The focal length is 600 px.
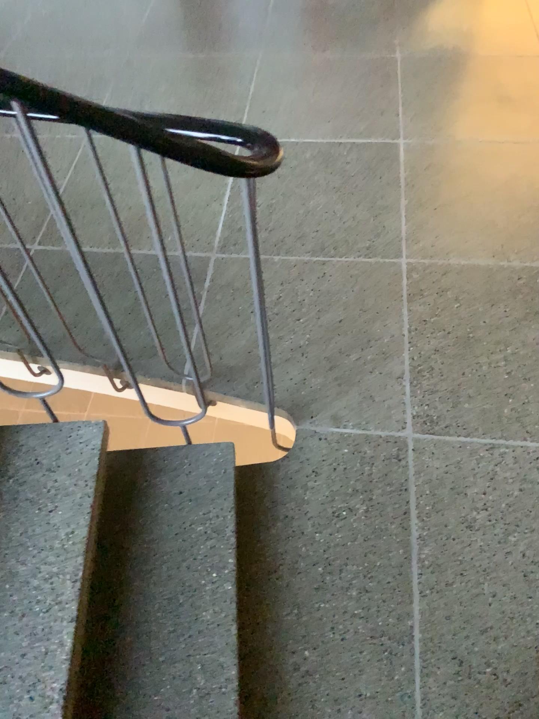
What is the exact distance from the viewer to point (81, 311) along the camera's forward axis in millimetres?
1810

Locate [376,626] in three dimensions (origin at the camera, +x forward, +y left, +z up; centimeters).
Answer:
(137, -25, -63)

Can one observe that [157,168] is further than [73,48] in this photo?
No

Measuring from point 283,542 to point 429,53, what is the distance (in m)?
2.48

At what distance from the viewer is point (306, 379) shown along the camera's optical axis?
5.89 feet

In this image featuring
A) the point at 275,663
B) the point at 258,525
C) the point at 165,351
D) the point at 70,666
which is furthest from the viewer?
the point at 165,351

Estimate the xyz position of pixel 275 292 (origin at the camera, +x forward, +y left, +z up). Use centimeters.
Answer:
(203, -2, 20)

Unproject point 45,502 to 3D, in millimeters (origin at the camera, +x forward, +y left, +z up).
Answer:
(1286, 482, -325)

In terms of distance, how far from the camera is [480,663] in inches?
51.9

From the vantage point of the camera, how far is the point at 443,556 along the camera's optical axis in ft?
4.80

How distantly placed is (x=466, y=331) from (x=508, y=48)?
1.82 metres

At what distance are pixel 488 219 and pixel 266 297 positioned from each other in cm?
88

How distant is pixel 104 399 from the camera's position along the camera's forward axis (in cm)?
150

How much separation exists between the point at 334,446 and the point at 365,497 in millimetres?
166

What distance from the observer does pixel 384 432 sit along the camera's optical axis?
65.9 inches

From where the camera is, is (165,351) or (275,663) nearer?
(275,663)

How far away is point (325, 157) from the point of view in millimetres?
2455

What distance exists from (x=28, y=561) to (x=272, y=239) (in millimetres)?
1384

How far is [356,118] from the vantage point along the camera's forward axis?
2607 millimetres

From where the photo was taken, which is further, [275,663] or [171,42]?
[171,42]

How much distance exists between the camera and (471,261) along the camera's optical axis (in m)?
2.06

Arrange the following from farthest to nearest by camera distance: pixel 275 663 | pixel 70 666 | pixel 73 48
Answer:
pixel 73 48, pixel 275 663, pixel 70 666

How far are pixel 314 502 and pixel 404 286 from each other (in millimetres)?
831
